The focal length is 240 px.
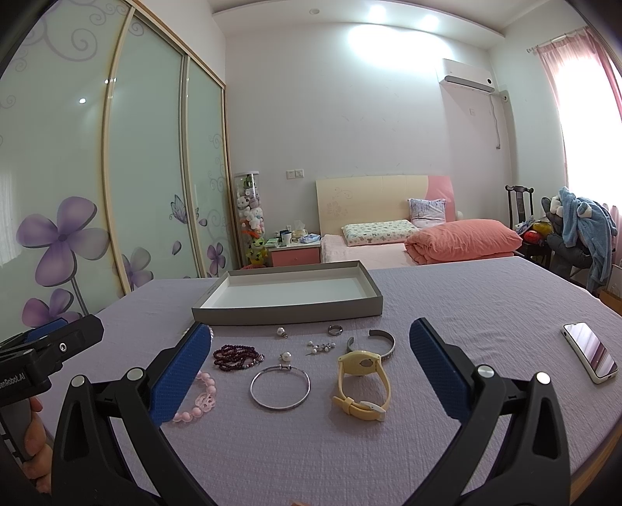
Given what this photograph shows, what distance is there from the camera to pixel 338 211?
2315 millimetres

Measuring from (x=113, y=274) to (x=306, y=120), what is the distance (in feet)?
7.097

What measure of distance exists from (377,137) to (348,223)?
0.955 m

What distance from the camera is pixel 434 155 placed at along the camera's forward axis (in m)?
2.192

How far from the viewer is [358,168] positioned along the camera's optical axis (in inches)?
89.55

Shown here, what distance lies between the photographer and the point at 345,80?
6.702 ft

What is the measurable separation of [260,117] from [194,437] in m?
2.593

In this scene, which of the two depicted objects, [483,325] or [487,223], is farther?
[487,223]

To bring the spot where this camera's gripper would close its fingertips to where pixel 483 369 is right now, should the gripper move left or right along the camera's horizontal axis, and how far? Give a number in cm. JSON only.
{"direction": "right", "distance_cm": 5.7}

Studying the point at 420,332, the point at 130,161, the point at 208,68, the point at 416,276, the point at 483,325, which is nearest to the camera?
the point at 420,332

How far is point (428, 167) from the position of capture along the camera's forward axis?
7.306 feet

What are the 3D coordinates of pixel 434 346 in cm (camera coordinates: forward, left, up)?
(8.1, -4.9, -3.7)

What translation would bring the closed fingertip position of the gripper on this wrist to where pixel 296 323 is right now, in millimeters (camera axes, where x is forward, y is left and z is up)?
(247, 23, -77)

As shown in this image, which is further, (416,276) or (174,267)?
(174,267)

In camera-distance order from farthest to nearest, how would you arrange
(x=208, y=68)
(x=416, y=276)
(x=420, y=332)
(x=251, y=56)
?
1. (x=251, y=56)
2. (x=208, y=68)
3. (x=416, y=276)
4. (x=420, y=332)

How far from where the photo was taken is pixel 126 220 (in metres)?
0.926

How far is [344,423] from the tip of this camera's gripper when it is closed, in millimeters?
140

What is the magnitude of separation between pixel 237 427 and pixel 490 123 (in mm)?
3450

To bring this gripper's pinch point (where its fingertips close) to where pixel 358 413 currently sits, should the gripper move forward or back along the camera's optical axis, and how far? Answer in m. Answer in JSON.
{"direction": "forward", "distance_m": 0.056}

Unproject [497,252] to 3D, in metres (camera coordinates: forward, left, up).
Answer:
(1.117, -1.117, 0.004)

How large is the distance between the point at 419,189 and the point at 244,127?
6.305ft

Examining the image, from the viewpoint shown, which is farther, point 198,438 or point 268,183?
point 268,183

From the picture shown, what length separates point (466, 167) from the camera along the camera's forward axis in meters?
2.193

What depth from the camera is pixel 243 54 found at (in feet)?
6.470

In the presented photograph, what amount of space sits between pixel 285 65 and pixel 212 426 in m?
2.882

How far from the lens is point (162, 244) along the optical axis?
1.240 m

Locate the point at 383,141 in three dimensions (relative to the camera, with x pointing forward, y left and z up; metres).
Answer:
(2.193, -0.746, 1.141)
